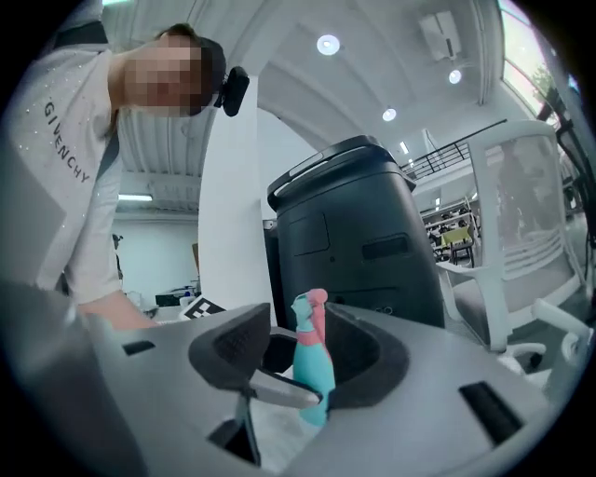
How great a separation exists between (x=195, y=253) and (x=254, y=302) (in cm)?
115.7

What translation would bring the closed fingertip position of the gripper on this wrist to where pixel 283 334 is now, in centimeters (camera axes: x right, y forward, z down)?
(-1.6, 9.2, 10.6)

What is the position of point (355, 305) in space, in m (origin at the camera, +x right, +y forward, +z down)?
(0.158, 0.347, 0.189)

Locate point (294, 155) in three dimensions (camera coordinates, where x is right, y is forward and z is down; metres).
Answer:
(-0.053, 2.347, -1.471)

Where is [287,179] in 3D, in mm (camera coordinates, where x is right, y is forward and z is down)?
(-35, 457, -193)

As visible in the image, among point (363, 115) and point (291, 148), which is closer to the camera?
point (291, 148)

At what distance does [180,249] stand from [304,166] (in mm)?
3953

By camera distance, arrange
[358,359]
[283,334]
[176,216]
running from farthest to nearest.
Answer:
[176,216], [283,334], [358,359]

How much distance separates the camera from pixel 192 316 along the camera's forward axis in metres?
0.133

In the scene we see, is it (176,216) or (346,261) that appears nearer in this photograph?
(346,261)

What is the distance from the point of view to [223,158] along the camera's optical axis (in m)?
0.502

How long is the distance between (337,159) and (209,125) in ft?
6.652

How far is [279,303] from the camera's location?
0.551 meters

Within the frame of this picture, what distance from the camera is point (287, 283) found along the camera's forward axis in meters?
0.515

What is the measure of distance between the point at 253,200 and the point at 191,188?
9.945 ft

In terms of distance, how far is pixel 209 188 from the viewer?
0.444m

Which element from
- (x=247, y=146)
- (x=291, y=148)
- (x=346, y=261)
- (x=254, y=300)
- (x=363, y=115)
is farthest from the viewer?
(x=363, y=115)

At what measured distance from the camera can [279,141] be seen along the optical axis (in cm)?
223.1

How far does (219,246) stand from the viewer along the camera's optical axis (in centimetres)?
42.8

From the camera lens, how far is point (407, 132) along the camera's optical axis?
362.4cm

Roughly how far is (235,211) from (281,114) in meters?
4.820

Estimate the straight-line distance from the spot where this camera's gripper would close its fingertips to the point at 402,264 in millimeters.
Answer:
330

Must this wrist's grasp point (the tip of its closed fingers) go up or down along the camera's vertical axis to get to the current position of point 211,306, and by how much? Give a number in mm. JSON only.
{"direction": "down", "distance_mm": 47}

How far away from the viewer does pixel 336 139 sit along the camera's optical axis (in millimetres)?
4659

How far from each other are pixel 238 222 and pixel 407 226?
0.532 metres

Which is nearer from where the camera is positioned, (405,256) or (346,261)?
(405,256)

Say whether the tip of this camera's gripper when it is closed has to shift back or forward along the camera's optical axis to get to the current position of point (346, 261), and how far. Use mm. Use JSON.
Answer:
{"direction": "forward", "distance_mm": 269}
